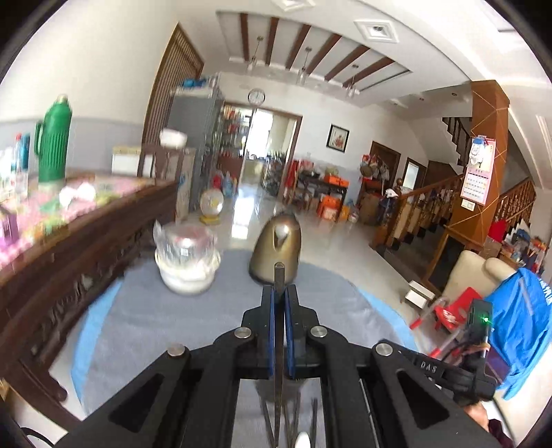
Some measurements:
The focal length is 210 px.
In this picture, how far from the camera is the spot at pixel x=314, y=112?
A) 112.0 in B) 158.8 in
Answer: B
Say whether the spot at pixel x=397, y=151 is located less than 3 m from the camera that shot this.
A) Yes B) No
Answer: B
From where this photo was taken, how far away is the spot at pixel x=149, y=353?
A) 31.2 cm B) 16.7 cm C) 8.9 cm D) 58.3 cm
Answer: A
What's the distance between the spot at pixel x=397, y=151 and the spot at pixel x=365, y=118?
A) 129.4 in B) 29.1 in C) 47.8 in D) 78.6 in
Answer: C
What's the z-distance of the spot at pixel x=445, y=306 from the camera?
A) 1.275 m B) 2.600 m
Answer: A
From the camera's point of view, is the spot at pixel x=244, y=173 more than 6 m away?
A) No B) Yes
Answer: A
